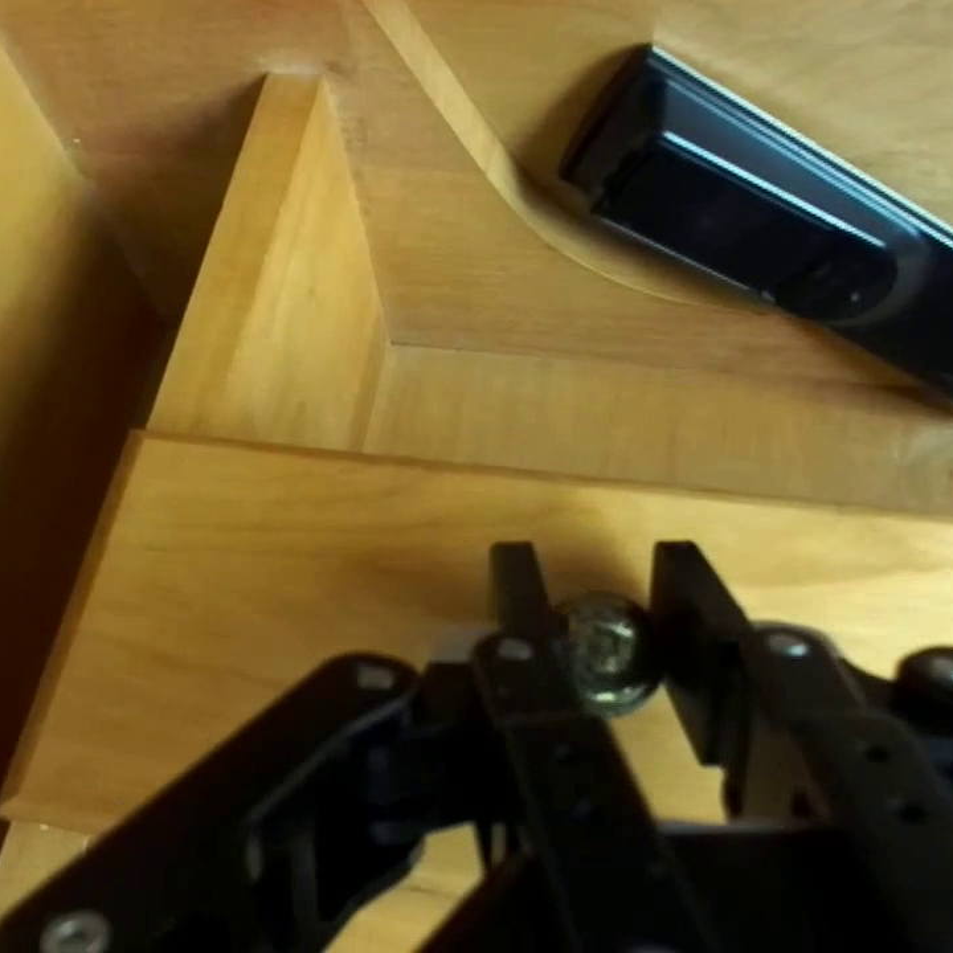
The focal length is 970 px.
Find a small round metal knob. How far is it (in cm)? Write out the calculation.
Location: (612, 653)
Edge pixels: (597, 592), (624, 713)
Size in the image = sqrt((624 - 597)^2 + (713 - 592)^2) = 124 px
Physical size ≈ 2.0 cm
Distance from the camera = focal length * physical size / size in the image = 970 * 2.0 / 124 = 15.6 cm
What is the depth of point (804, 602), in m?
0.174
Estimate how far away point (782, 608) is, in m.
0.175
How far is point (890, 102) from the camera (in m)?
0.276
